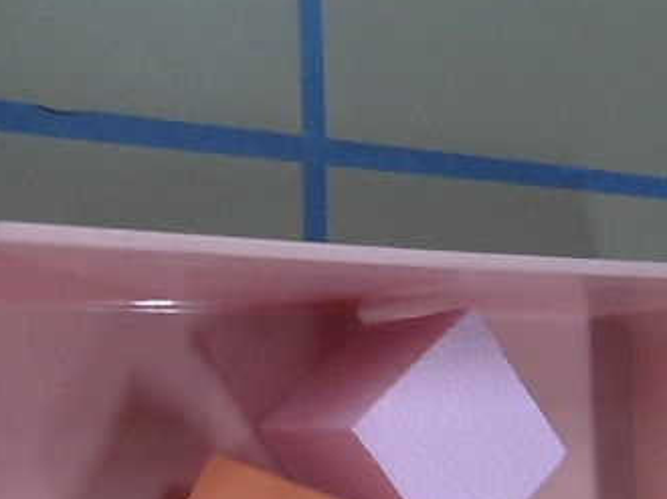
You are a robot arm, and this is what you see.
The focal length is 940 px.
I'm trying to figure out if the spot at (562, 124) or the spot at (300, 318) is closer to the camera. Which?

spot at (300, 318)

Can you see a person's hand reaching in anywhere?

No, no hand is visible.

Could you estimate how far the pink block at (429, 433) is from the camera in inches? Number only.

11.2

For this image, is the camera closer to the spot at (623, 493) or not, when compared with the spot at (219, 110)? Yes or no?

no

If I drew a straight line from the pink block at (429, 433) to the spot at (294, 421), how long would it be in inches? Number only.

1.9

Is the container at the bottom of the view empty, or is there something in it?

It isn't empty; there are block-like objects in it.

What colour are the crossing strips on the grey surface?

The crossing strips are blue.

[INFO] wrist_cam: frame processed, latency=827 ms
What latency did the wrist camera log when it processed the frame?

827 ms

